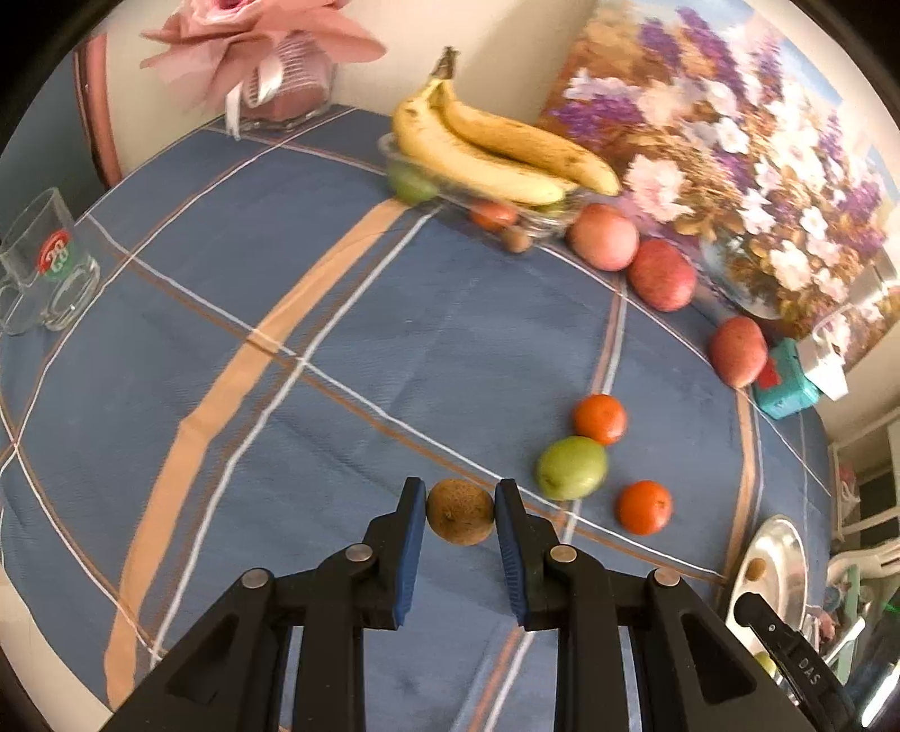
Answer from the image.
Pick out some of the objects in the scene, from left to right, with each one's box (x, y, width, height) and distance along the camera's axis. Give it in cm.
clear glass bowl: [377, 133, 214, 110]; 25.9 cm
green fruit: [387, 163, 52, 43]; 26.5 cm
yellow banana: [392, 75, 181, 131]; 22.9 cm
yellow banana: [438, 79, 182, 116]; 23.6 cm
green fruit: [537, 436, 71, 65]; 18.7 cm
pink fabric flower: [624, 154, 69, 68]; 27.5 cm

